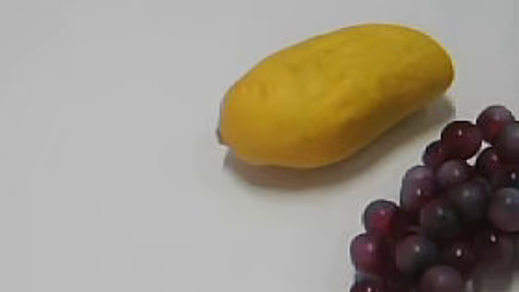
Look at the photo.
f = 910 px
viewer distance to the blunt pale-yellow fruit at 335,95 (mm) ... 419
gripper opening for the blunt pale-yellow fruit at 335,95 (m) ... 0.060
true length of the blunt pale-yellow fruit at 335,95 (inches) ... 4.7
